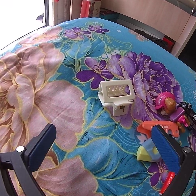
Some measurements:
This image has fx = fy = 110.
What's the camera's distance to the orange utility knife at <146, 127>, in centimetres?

about 14.6 centimetres

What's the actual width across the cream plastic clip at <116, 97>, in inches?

about 2.1 inches

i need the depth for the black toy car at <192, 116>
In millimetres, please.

about 162 millimetres

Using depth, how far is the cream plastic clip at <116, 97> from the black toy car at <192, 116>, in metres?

about 0.155 metres

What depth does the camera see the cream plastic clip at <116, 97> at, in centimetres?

about 16.3 centimetres

